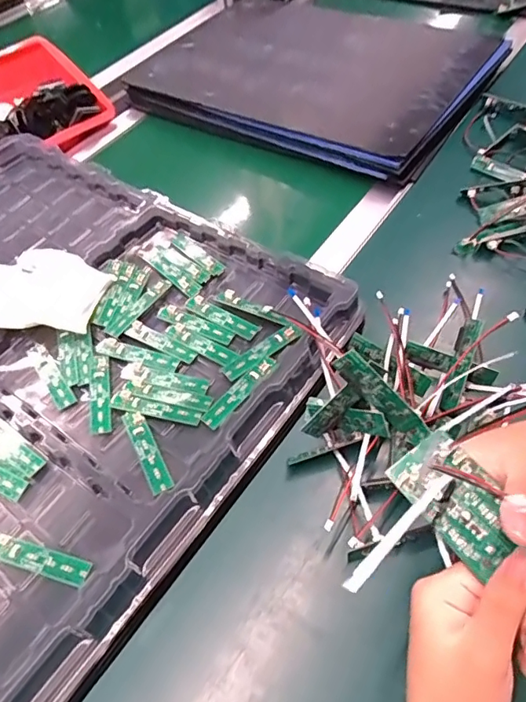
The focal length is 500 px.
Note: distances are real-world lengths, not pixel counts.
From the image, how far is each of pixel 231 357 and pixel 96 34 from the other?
1.361 m

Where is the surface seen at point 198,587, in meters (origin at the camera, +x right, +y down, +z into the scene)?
(-0.114, 0.418, 0.882)

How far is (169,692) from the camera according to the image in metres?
0.766

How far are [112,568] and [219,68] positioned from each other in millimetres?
743

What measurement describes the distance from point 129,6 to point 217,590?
145.5 cm

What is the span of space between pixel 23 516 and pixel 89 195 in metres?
0.415

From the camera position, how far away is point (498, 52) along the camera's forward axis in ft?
2.479

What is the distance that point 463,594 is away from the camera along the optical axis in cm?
25.8

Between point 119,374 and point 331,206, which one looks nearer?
point 119,374

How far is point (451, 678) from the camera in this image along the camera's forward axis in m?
0.244

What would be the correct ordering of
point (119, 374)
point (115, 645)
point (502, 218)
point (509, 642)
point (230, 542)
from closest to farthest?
point (509, 642) < point (115, 645) < point (119, 374) < point (502, 218) < point (230, 542)

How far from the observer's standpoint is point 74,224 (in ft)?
1.965

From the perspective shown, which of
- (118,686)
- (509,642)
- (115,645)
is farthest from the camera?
(118,686)

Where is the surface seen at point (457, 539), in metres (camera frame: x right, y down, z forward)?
(0.105, 0.102, 0.269)

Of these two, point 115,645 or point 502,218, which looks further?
point 502,218

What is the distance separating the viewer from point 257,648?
1.157 ft

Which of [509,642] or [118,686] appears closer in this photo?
[509,642]

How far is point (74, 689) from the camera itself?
331 millimetres

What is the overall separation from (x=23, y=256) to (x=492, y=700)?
568 millimetres

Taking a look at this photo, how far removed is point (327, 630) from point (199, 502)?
0.129 m

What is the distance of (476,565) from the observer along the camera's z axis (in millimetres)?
263

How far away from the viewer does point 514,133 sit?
64.5cm

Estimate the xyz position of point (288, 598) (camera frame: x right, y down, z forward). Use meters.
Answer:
(0.019, 0.185, 0.372)
